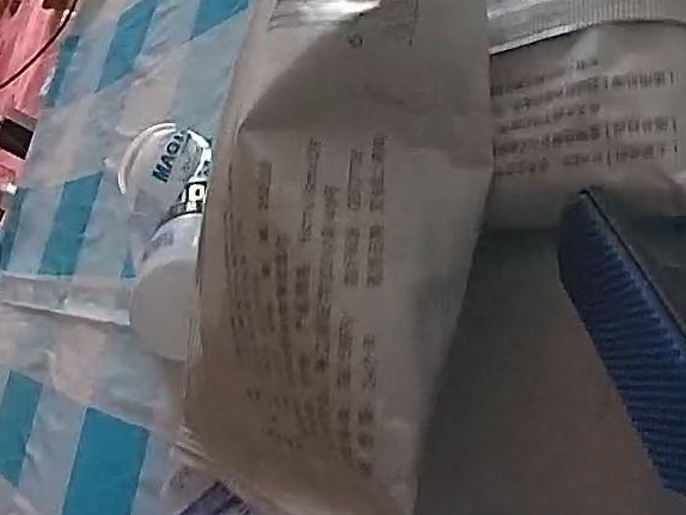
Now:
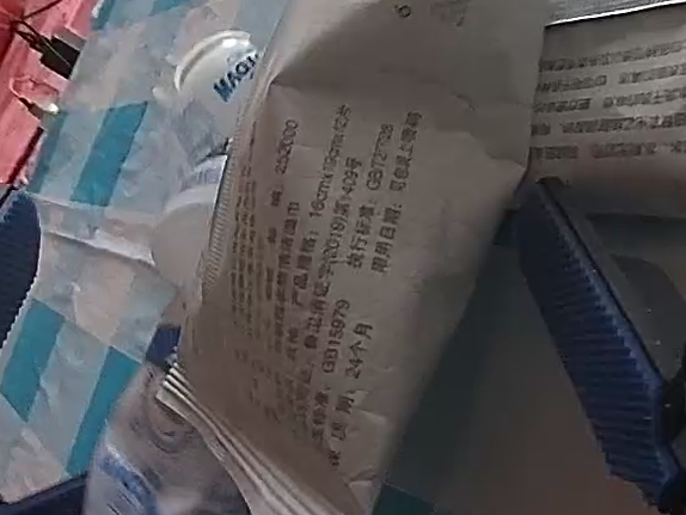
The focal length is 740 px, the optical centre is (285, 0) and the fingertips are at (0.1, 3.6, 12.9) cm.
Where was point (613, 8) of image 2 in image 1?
[505, 43]
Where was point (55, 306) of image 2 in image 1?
[32, 374]
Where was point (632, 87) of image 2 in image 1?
[525, 112]
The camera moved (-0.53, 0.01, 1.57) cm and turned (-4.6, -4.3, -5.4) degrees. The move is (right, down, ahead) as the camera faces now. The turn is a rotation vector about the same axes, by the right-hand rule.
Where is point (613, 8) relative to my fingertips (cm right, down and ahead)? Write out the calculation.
Match in image 1: (505, 43)
Lens distortion: too large to triangulate
Depth by eye: about 12.2 cm
Right of the camera: about 5.8 cm
Down from the camera: about 0.2 cm
Offset = (right, down, depth) - fingertips = (5.8, 0.2, 12.2) - (0.1, 3.6, 12.9) = (5.7, -3.4, -0.7) cm
Between the fingers? no
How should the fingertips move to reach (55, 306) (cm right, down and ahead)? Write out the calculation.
Match in image 1: (32, 374)
Lens distortion: too large to triangulate
Depth by eye: about 31.6 cm
Right of the camera: about -10.9 cm
Down from the camera: about 14.5 cm
Offset = (right, down, depth) - fingertips = (-10.9, 14.5, 31.6) - (0.1, 3.6, 12.9) = (-11.0, 10.9, 18.7) cm
Between the fingers? no
